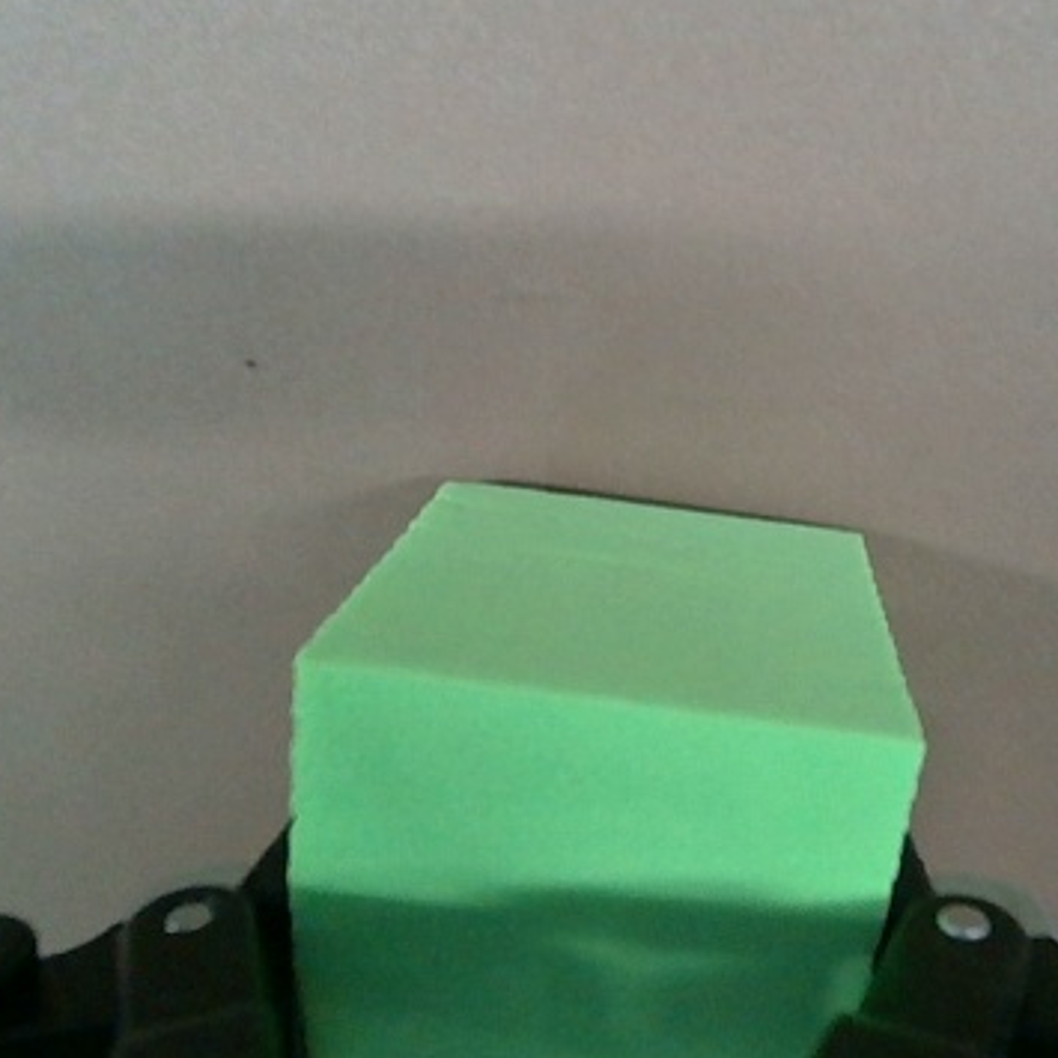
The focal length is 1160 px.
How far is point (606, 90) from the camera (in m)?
0.152
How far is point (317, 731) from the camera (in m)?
0.108
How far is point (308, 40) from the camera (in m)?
0.155
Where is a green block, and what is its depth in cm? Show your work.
Location: (609, 743)
Edges: (293, 795), (913, 795)
Size in pixels = 913 − 293 = 620 px
Actual size ≈ 5.9 cm
Distance from the camera = focal length × actual size / size in pixels = 1160 × 5.9 / 620 = 11.0 cm
